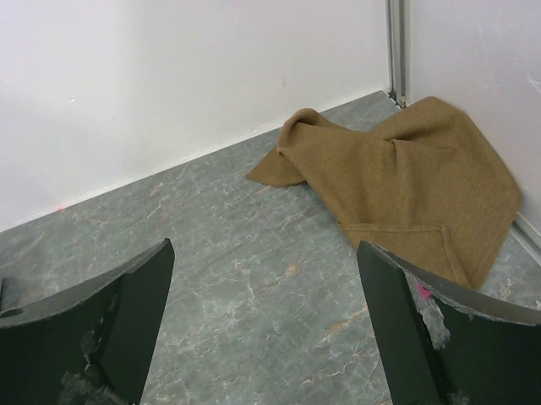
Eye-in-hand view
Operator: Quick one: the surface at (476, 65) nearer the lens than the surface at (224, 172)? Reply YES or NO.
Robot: YES
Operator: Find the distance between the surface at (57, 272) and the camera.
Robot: 597 mm
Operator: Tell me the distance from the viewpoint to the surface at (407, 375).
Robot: 98 mm
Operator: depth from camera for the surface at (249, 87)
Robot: 626 mm
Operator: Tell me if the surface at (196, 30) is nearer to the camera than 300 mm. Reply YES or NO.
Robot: NO
